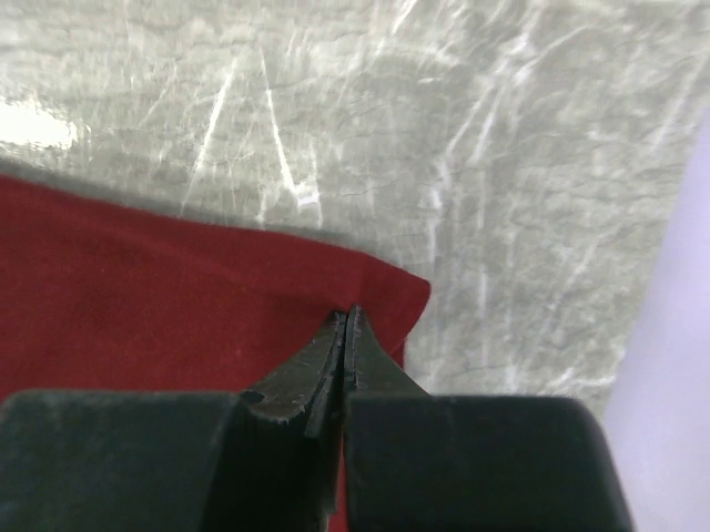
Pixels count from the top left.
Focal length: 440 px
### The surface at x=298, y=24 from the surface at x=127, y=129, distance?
I get 71 millimetres.

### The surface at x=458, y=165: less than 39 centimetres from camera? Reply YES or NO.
YES

